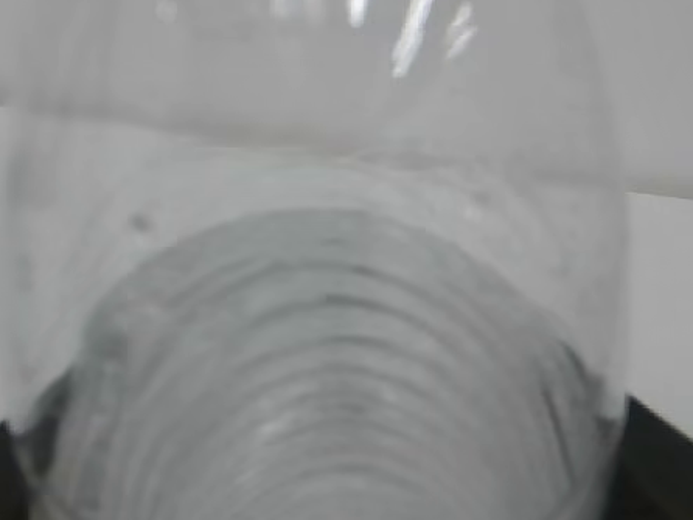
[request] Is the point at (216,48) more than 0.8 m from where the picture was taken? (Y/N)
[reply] N
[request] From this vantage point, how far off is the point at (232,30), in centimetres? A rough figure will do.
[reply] Maybe 40 cm.
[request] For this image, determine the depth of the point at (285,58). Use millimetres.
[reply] 397 mm, roughly.
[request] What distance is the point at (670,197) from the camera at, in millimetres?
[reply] That's 457 mm.
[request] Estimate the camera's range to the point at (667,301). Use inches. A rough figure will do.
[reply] Roughly 15 in.
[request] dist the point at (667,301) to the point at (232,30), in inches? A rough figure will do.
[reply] approx 10 in
